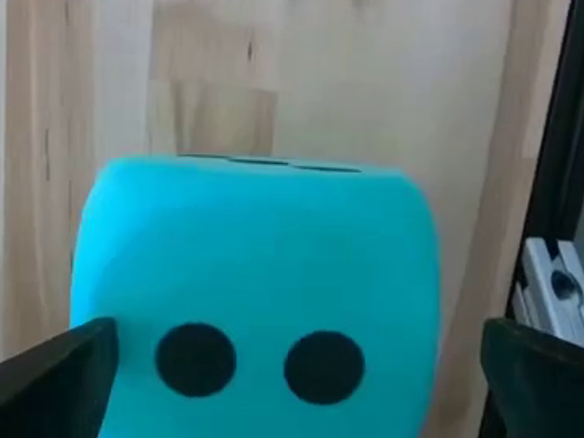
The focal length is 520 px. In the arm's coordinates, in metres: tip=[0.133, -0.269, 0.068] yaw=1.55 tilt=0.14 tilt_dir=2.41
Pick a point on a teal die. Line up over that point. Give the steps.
Teal die: at (258, 258)
Spot straight below the gripper: (302, 336)
Gap right in the picture ≈ -0.009 m
Gap up in the picture ≈ 0.018 m
Picture right, in the arm's axes = (cos(yaw), sin(yaw)) = (cos(1.55), sin(1.55)) = (0.021, 1.000)
Picture up, in the arm's axes = (-sin(yaw), cos(yaw)) = (-1.000, 0.021)
Move = gap right × picture right + gap up × picture up = -0.009 × (0.021, 1.000) + 0.018 × (-1.000, 0.021) = (-0.018, -0.009) m
Goal = tip + move = (0.133, -0.269) + (-0.018, -0.009) = (0.115, -0.278) m
Length of the move = √((-0.018)² + (-0.009)²) = 0.02012 m
Lined up to begin with (within 0.02 m)? 0.02012 ≥ 0.02, so no
